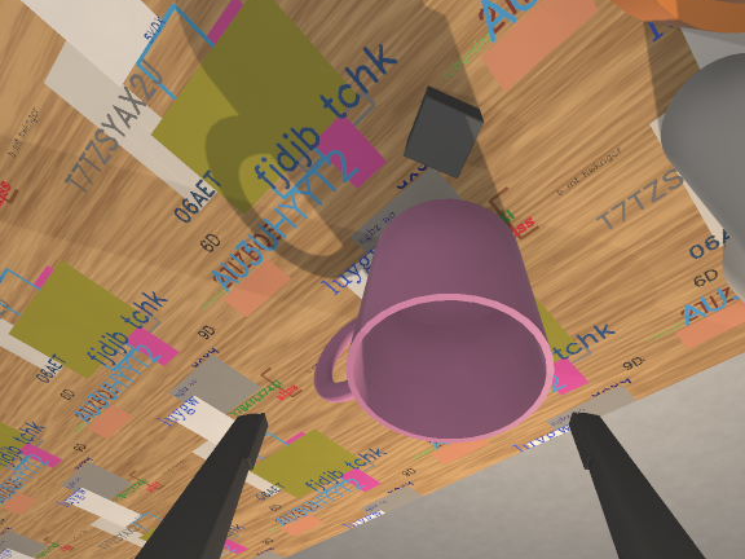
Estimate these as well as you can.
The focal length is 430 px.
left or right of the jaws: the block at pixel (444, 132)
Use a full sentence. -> Aligning the TCP with the block at pixel (444, 132) requires a shift to the right.
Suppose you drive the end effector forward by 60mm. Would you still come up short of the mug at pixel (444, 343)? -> yes
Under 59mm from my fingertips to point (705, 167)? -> no
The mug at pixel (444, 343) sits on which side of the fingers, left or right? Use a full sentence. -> Horizontally, the mug at pixel (444, 343) is offset from the gripper to the right.
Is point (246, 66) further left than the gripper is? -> yes
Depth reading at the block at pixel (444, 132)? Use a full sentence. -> The scene depth at the block at pixel (444, 132) is 187mm.
